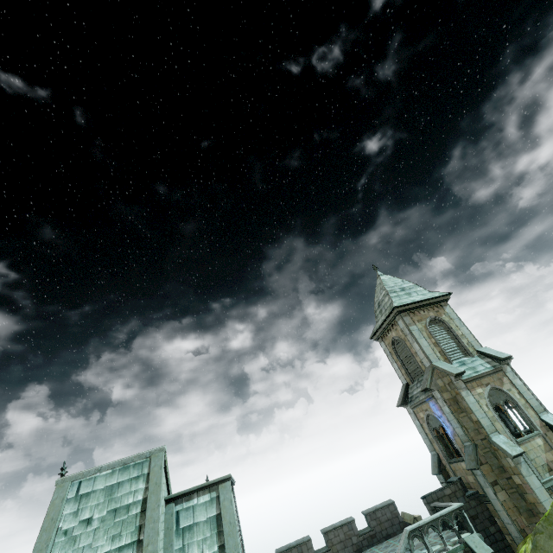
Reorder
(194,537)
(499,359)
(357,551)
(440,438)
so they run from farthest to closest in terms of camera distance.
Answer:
(440,438), (499,359), (357,551), (194,537)

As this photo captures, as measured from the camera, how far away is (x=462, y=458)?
18.0 metres

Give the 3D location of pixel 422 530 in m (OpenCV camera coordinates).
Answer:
(7.34, 12.78, 13.94)

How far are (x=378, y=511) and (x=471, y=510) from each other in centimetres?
573

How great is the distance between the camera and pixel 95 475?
15.3 m

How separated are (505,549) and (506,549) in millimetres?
123

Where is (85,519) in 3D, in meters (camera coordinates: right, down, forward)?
(-9.36, 11.95, 13.59)

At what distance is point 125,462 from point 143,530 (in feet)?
12.9

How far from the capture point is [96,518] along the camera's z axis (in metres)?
13.6

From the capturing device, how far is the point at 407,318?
2262 centimetres

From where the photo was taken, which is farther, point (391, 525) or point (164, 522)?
point (391, 525)

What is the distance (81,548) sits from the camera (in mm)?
12641

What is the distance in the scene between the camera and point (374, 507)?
1948 centimetres

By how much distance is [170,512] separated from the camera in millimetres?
14648

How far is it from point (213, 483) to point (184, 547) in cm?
279

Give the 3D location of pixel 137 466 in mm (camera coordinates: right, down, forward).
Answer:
(-7829, 10707, 15609)

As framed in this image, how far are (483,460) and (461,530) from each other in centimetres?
408

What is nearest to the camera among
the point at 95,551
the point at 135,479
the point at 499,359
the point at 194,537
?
the point at 95,551

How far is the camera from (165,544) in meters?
13.5

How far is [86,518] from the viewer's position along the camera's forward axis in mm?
13641

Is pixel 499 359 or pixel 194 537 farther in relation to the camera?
pixel 499 359

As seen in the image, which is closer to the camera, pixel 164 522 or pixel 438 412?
pixel 164 522

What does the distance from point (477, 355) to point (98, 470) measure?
26.1m
